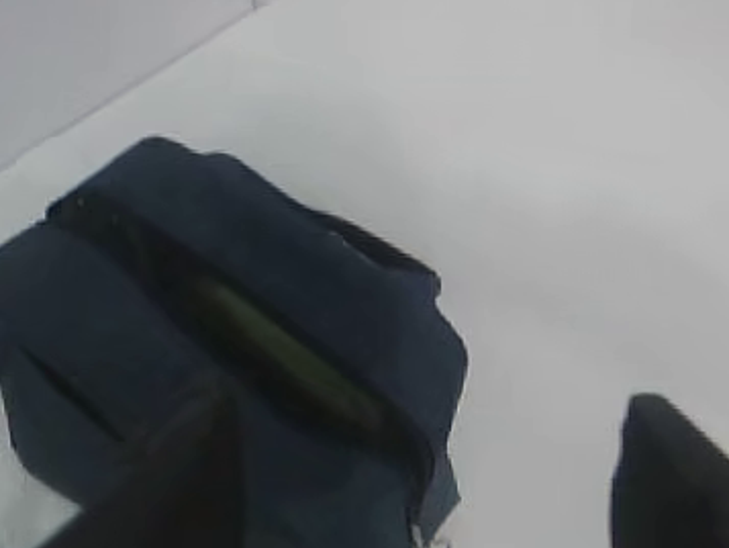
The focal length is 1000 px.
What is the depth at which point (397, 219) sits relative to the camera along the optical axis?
732mm

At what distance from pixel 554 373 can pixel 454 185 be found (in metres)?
0.171

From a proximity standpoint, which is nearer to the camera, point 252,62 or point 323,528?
point 323,528

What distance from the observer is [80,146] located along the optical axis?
0.764 metres

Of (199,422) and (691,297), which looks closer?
(199,422)

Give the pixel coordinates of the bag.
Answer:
(166, 320)

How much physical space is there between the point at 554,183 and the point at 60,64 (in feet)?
1.201

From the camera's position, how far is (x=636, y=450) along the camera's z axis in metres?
0.107

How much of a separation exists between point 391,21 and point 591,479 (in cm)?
43.7

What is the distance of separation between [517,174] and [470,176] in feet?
0.119

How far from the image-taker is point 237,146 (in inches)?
30.32

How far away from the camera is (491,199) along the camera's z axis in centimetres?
74.6

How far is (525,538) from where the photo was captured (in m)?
0.595

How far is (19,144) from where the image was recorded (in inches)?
27.89

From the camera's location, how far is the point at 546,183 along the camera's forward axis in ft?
2.485

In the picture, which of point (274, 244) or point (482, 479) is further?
point (482, 479)

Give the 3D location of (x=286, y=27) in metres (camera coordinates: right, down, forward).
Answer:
(-0.067, -0.211, 0.850)

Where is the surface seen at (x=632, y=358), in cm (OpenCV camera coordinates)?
(17.8, 5.6, 66.9)
